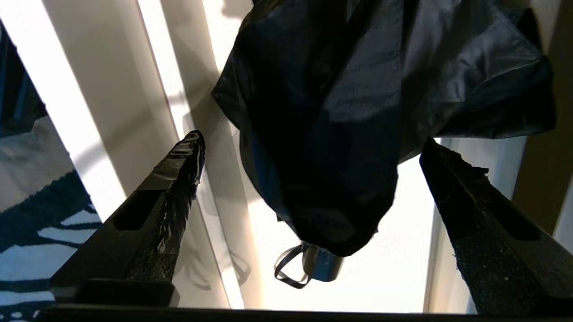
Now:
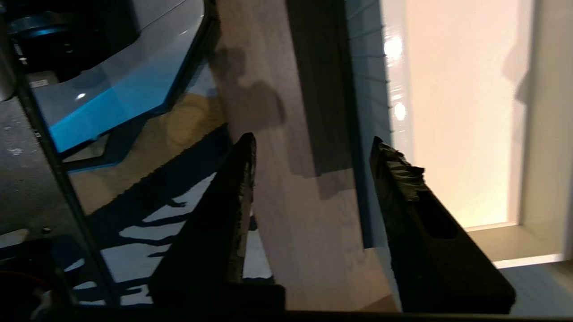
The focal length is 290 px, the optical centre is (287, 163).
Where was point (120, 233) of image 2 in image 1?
[38, 233]
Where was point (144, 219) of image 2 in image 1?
[62, 221]
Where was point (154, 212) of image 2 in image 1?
[72, 215]
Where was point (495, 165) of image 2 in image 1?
[394, 263]
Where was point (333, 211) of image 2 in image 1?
hidden
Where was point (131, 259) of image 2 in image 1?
[54, 258]
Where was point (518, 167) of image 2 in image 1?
[424, 268]
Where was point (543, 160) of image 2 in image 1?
[447, 275]
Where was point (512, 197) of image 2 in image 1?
[415, 297]
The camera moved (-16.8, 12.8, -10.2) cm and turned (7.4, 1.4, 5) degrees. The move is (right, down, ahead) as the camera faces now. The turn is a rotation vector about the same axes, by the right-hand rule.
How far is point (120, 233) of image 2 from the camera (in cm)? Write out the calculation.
Match in image 1: (38, 233)
Lens distortion: small
Corrected for the turn = (38, 233) rotated by (-7.4, -1.4, -5) degrees = (23, 300)
Parallax in x = 23 - 120 = -97 px
Pixels from centre = 23 - 287 = -264 px
Depth = (focal length * move right - pixels from centre * move ahead) / parallax = (290 * (-16.8) - (-264) * (-10.2)) / (-97) = (-4872 - 2692.8) / (-97) = -7564.8 / (-97) = 78.0 cm
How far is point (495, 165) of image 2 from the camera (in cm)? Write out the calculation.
Match in image 1: (394, 263)
Lens distortion: small
Corrected for the turn = (394, 263) rotated by (-7.4, -1.4, -5) degrees = (402, 296)
Parallax in y = 296 - 165 = 131 px
Pixels from centre = 296 - 163 = 133 px
Depth = (focal length * move down - pixels from centre * move ahead) / parallax = (290 * 12.8 - 133 * (-10.2)) / 131 = (3712 - (-1356.6)) / 131 = 5068.6 / 131 = 38.7 cm
